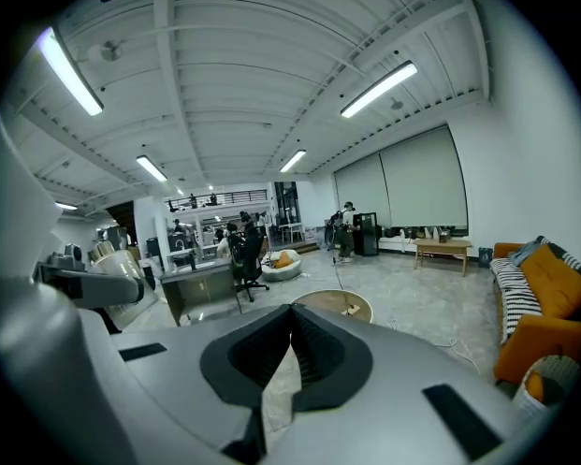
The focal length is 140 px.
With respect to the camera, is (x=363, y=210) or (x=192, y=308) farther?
(x=363, y=210)

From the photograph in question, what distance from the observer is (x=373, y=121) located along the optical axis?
2.136 meters

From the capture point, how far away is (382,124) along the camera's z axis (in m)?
2.246

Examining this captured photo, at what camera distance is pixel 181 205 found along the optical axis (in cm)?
497.3

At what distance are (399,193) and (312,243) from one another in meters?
3.062

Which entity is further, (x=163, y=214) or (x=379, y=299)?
(x=163, y=214)

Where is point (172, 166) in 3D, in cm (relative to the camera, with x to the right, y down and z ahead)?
(-260.5, -146.2, 242.3)

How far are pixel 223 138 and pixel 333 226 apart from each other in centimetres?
279.9

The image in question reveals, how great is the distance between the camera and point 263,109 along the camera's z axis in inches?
67.58

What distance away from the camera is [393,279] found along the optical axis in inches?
70.68

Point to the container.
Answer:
[114,268]

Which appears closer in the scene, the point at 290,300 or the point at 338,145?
the point at 290,300

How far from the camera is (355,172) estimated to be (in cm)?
366.9

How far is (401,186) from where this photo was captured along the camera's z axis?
2634 millimetres

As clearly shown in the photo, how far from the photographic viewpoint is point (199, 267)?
138.2 cm

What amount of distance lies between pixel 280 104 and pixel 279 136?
33.33 inches

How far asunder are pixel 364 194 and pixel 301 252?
2.565 metres

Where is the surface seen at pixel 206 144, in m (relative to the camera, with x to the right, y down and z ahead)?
(-1.600, -1.665, 2.199)
